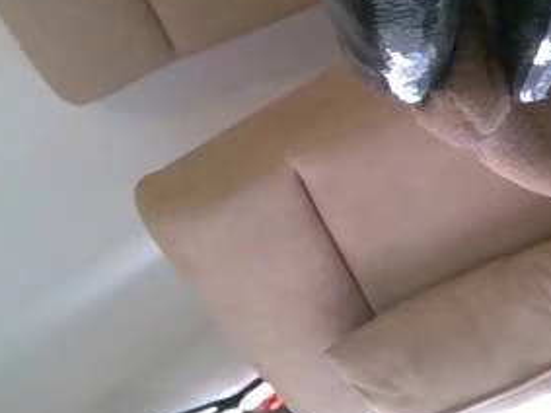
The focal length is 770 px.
> depth of the spot at pixel [437, 78]
(in millimeters)
84 mm.
> What's the straight distance from the spot at pixel [437, 78] over to the spot at pixel [417, 36] (millimeters)?
12 mm.
> Which would the camera see as farther away: the spot at pixel [417, 36] or the spot at pixel [499, 351]?
The spot at pixel [499, 351].
> Pick the nearer of the spot at pixel [413, 357] and the spot at pixel [439, 125].
The spot at pixel [439, 125].
> When you look at this picture and think about how far things are from the camera, which would you say is nearer, the spot at pixel [536, 345] or the spot at pixel [437, 39]?
The spot at pixel [437, 39].
> If you stretched a string from the spot at pixel [536, 345] straight to the spot at pixel [439, 125], how long would it be (millimeters)?
1023 mm.
> I'd like to know the distance between the spot at pixel [413, 357] and the spot at pixel [499, 351]. (in millimeters)
117 mm.
